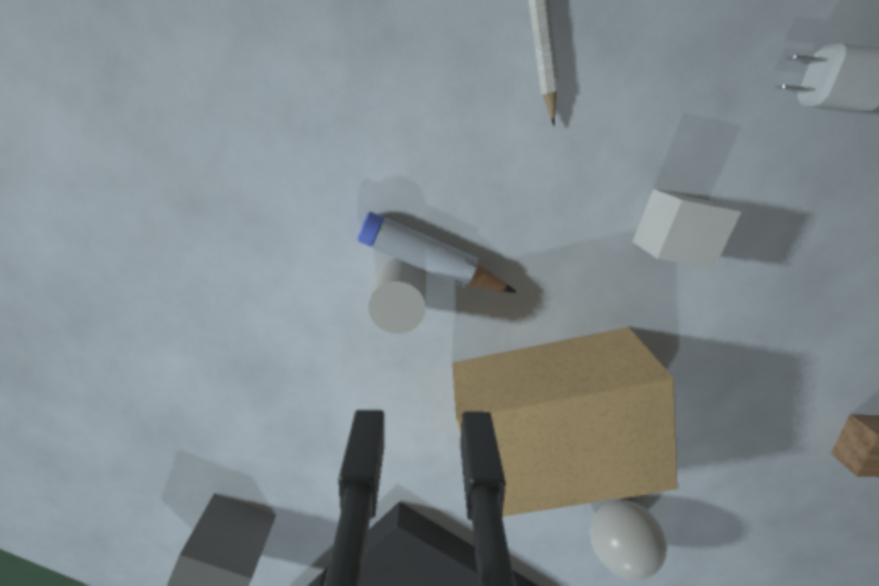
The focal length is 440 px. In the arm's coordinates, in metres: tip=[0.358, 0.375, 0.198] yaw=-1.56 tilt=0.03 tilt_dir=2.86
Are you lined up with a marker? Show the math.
Marker: pixel (427, 254)
Where the gripper would land: (427, 262)
Offset right in the image: about 0.000 m
Offset up in the image: about 0.004 m
Image right, in the arm's axes = (cos(yaw), sin(yaw)) = (cos(-1.56), sin(-1.56)) = (0.011, -1.000)
Image up, in the arm's axes = (-sin(yaw), cos(yaw)) = (1.000, 0.011)
Move = offset right * image right + offset up * image up = 0.000 * (0.011, -1.000) + 0.004 * (1.000, 0.011) = (0.004, 0.000) m
Target = tip + move = (0.358, 0.375) + (0.004, 0.000) = (0.362, 0.375) m
Distance to move = sqrt(0.004^2 + 0.000^2) = 0.004 m
Lined up (within 0.02 m)? 0.004 < 0.02, so yes
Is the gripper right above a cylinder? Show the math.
Cylinder: pixel (397, 297)
Where the gripper would land: (427, 262)
Offset right in the image: about -0.015 m
Offset up in the image: about -0.013 m
Image right, in the arm's axes = (cos(yaw), sin(yaw)) = (cos(-1.56), sin(-1.56)) = (0.011, -1.000)
Image up, in the arm's axes = (-sin(yaw), cos(yaw)) = (1.000, 0.011)
Move = offset right * image right + offset up * image up = -0.015 * (0.011, -1.000) + (-0.013) * (1.000, 0.011) = (-0.013, 0.015) m
Target = tip + move = (0.358, 0.375) + (-0.013, 0.015) = (0.345, 0.390) m
Distance to move = sqrt((-0.013)^2 + 0.015^2) = 0.01985 m
Lined up (within 0.02 m)? 0.01985 < 0.02, so yes
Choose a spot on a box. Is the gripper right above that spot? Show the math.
Box: pixel (575, 419)
Where the gripper would land: (427, 262)
Offset right in the image: about 0.080 m
Offset up in the image: about -0.072 m
Image right, in the arm's axes = (cos(yaw), sin(yaw)) = (cos(-1.56), sin(-1.56)) = (0.011, -1.000)
Image up, in the arm's axes = (-sin(yaw), cos(yaw)) = (1.000, 0.011)
Move = offset right * image right + offset up * image up = 0.080 * (0.011, -1.000) + (-0.072) * (1.000, 0.011) = (-0.071, -0.081) m
Target = tip + move = (0.358, 0.375) + (-0.071, -0.081) = (0.287, 0.294) m
Distance to move = sqrt((-0.071)^2 + (-0.081)^2) = 0.108 m
Lined up (within 0.02 m)? 0.108 >= 0.02, so no
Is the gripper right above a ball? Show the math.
Ball: pixel (629, 539)
Where the gripper would land: (427, 262)
Offset right in the image: about 0.138 m
Offset up in the image: about -0.185 m
Image right, in the arm's axes = (cos(yaw), sin(yaw)) = (cos(-1.56), sin(-1.56)) = (0.011, -1.000)
Image up, in the arm's axes = (-sin(yaw), cos(yaw)) = (1.000, 0.011)
Move = offset right * image right + offset up * image up = 0.138 * (0.011, -1.000) + (-0.185) * (1.000, 0.011) = (-0.183, -0.140) m
Target = tip + move = (0.358, 0.375) + (-0.183, -0.140) = (0.175, 0.235) m
Distance to move = sqrt((-0.183)^2 + (-0.140)^2) = 0.230 m
Lined up (within 0.02 m)? 0.230 >= 0.02, so no
